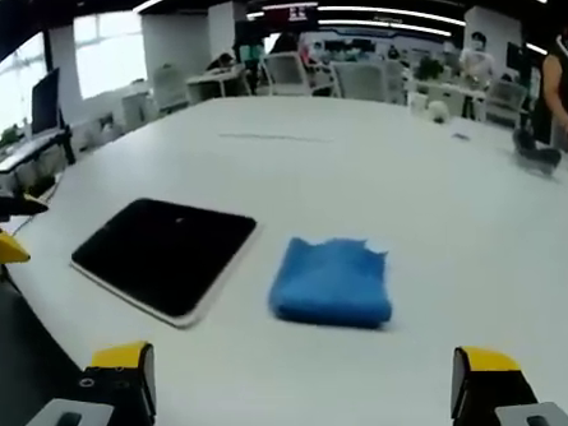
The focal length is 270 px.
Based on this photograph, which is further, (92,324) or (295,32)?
(295,32)

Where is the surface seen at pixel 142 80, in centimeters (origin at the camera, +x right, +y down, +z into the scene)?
(-255.5, -241.7, 395.4)

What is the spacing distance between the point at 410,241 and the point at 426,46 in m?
6.382

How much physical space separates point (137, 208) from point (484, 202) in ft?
1.807

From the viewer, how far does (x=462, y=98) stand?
2178 millimetres

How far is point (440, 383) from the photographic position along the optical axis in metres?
0.144

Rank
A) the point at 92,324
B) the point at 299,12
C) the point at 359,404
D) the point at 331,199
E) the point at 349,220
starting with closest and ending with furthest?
1. the point at 359,404
2. the point at 92,324
3. the point at 349,220
4. the point at 331,199
5. the point at 299,12

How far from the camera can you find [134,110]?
387.6 cm

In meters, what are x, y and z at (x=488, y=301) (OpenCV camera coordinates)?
(0.201, 0.084, 0.198)

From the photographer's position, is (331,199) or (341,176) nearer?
(331,199)

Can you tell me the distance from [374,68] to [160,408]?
76.25 inches

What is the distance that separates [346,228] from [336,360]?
16.6 centimetres

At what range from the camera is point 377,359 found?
172 millimetres

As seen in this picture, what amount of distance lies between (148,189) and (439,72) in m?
3.539

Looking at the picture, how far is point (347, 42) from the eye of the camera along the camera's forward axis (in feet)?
16.913

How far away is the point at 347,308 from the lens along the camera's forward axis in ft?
0.644

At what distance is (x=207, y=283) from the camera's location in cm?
23.9

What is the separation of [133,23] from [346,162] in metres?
6.548

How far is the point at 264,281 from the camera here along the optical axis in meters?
0.247

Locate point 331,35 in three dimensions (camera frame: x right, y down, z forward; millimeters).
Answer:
(1045, -4136, 5168)

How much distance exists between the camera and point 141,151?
2.102 feet

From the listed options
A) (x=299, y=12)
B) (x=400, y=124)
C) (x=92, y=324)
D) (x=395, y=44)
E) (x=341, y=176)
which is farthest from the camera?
(x=395, y=44)
